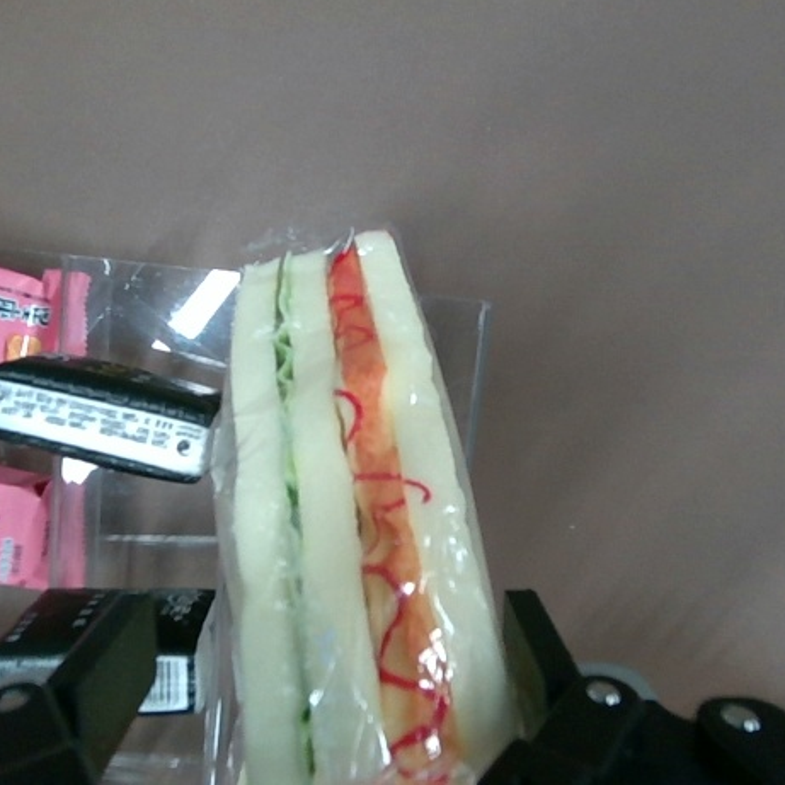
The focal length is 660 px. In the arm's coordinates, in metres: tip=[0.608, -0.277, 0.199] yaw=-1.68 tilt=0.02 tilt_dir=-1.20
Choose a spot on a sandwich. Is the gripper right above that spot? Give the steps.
Sandwich: at (343, 532)
Going straight down, the gripper lands at: (334, 602)
Offset right in the image ≈ 0.003 m
Offset up in the image ≈ 0.021 m
Image right, in the arm's axes = (cos(yaw), sin(yaw)) = (cos(-1.68), sin(-1.68)) = (-0.109, -0.994)
Image up, in the arm's axes = (-sin(yaw), cos(yaw)) = (0.994, -0.109)
Move = offset right × image right + offset up × image up = 0.003 × (-0.109, -0.994) + 0.021 × (0.994, -0.109) = (0.021, -0.005) m
New position = tip + move = (0.608, -0.277) + (0.021, -0.005) = (0.629, -0.282) m
Length of the move = √(0.021² + (-0.005)²) = 0.022 m
Lined up (within 0.02 m)? 0.022 ≥ 0.02, so no
